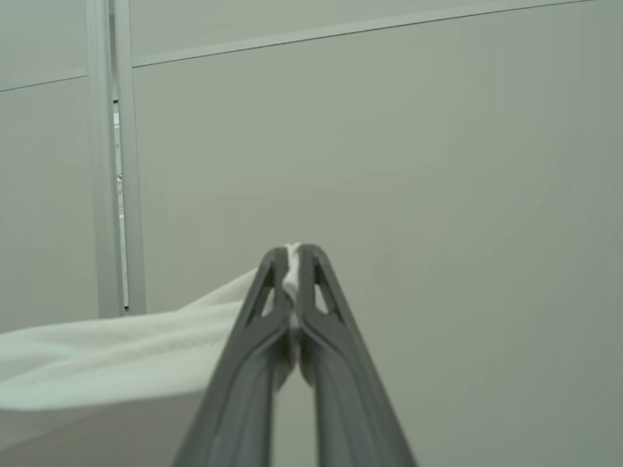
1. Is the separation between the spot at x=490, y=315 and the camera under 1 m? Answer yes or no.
yes
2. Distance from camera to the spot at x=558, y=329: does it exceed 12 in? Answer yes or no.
yes
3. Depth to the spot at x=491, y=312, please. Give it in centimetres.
64.2 cm
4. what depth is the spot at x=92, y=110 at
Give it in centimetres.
74.0 cm
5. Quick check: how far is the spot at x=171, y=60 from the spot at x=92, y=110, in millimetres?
167 mm
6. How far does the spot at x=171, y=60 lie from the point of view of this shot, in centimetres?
75.2 cm
